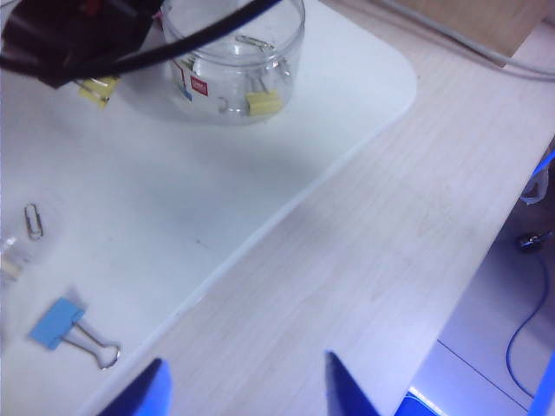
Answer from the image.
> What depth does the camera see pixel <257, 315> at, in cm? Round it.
30
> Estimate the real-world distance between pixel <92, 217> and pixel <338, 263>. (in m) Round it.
0.19
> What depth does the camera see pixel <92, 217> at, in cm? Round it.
26
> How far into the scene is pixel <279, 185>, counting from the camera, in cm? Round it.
29
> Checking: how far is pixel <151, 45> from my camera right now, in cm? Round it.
33
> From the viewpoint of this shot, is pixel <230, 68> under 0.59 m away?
Yes.
